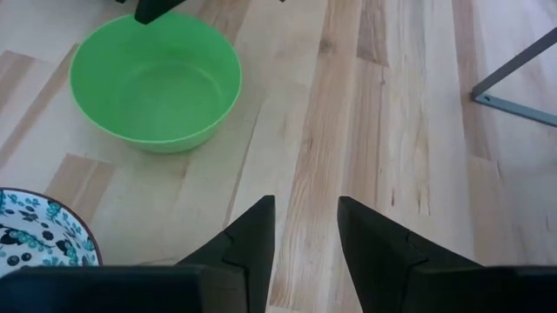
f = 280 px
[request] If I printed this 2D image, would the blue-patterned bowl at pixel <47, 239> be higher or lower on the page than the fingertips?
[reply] lower
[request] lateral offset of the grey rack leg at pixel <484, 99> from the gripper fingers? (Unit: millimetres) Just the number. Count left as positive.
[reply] -227
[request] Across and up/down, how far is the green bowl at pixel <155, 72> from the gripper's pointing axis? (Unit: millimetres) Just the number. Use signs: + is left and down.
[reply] 124, -40
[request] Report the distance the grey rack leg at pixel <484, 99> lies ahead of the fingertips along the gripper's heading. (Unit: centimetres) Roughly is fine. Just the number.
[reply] 23
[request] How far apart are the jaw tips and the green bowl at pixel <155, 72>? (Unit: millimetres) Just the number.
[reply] 213
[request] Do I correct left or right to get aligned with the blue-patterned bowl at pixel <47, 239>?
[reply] left
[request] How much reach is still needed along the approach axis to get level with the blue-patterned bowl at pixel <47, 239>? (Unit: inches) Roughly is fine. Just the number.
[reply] 2
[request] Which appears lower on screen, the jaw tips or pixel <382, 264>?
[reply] pixel <382, 264>
